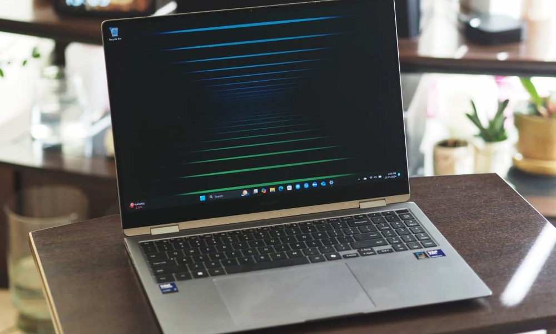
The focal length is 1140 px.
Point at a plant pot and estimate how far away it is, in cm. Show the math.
Position in the image: (453, 157)
Opposite edges: (433, 160), (473, 155)
Size in pixels = sqrt((473 - 433)^2 + (160 - 155)^2) = 40 px
Actual size: about 6.8 cm
Depth = focal length * actual size / size in pixels = 1140 * 6.8 / 40 = 193.8 cm
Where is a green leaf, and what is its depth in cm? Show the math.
Position in the image: (532, 92)
Opposite edges: (524, 78), (541, 106)
Size in pixels = sqrt((541 - 524)^2 + (106 - 78)^2) = 33 px
Actual size: about 5.5 cm
Depth = focal length * actual size / size in pixels = 1140 * 5.5 / 33 = 190.0 cm
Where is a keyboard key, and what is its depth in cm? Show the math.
Position in the image: (267, 265)
Opposite edges: (226, 270), (321, 255)
Size in pixels = sqrt((321 - 226)^2 + (270 - 255)^2) = 96 px
Actual size: about 10.9 cm
Depth = focal length * actual size / size in pixels = 1140 * 10.9 / 96 = 129.4 cm
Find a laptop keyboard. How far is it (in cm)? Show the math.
Position in the image: (283, 245)
Opposite edges: (148, 260), (423, 229)
Size in pixels = sqrt((423 - 148)^2 + (260 - 229)^2) = 277 px
Actual size: about 32.1 cm
Depth = focal length * actual size / size in pixels = 1140 * 32.1 / 277 = 132.1 cm
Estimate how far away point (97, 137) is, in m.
2.066
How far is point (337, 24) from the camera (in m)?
1.364
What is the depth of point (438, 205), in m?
1.421
